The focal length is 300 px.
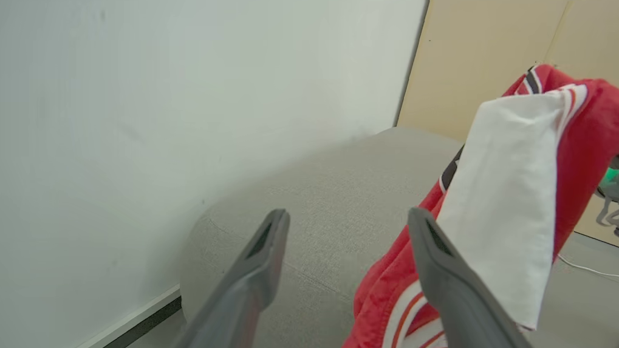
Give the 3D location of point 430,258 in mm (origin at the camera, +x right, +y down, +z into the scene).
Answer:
(34, 23, 78)

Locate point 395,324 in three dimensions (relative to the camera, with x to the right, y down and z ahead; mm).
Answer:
(67, 118, 219)

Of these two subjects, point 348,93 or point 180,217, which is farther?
point 348,93

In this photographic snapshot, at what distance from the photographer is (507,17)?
1.204 meters

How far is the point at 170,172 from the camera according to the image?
588 mm

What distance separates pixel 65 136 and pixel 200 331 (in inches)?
19.12

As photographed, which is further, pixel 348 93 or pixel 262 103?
pixel 348 93

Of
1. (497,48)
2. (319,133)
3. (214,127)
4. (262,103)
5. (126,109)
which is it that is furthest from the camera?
(497,48)

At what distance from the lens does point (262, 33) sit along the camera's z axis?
0.665 metres

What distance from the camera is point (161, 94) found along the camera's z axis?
1.727ft

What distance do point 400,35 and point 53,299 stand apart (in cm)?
141.9

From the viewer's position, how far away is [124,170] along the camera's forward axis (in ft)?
1.689

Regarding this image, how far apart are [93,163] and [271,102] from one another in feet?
1.321

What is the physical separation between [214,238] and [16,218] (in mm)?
251

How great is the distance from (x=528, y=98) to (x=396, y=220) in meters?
0.365

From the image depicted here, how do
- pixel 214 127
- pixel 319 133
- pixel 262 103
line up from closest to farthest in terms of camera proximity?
pixel 214 127 → pixel 262 103 → pixel 319 133

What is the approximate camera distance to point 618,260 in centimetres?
111.2

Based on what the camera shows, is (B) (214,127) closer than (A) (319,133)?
Yes

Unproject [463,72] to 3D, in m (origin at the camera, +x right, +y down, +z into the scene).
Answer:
(0.728, -0.483, 1.362)

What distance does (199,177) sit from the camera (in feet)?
2.139

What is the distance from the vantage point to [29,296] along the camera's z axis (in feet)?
1.458

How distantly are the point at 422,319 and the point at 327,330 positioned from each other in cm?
19.7

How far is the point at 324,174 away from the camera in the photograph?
24.77 inches
